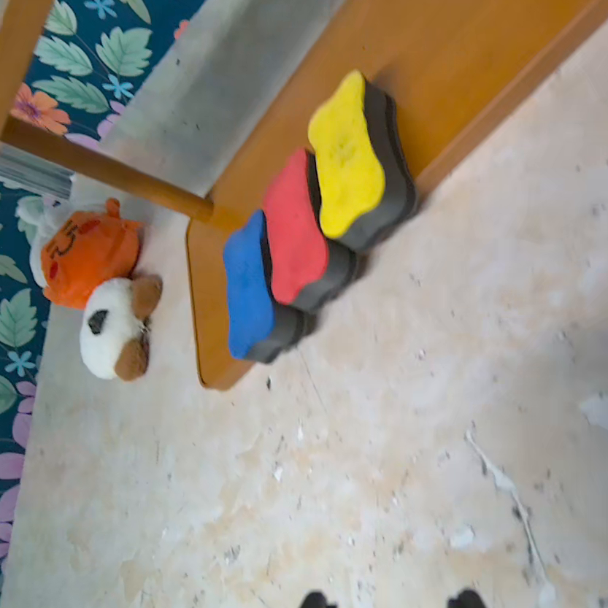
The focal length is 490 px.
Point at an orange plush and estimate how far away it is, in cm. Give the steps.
Location: (93, 249)
Endpoints: (49, 299), (124, 219)
Apparent size = sqrt((124 - 49)^2 + (299 - 219)^2) = 110 px
True size ≈ 9.1 cm
Depth = focal length * true size / apparent size = 490 * 9.1 / 110 = 40.5 cm
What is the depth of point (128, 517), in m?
0.352
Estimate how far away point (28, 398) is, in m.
0.674
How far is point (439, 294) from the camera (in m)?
0.196
